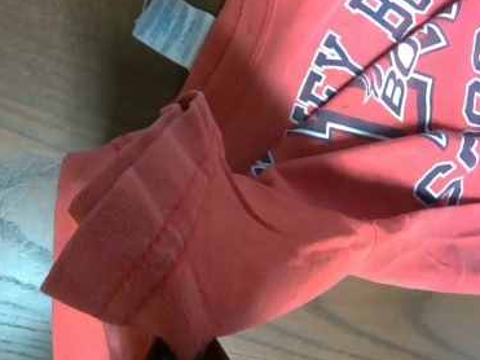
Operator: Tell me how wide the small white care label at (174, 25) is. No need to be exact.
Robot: 4 cm
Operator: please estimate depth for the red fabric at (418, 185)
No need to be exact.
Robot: 27 cm
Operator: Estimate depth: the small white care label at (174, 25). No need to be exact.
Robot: 24 cm
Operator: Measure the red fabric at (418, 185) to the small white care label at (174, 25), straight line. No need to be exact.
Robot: 19 cm
